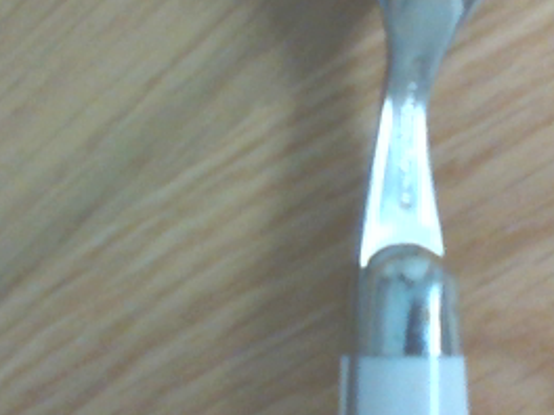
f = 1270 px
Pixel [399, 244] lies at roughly 0.147 m from the camera.
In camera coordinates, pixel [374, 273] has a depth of 0.145 m.
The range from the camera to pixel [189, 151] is 0.159 m.
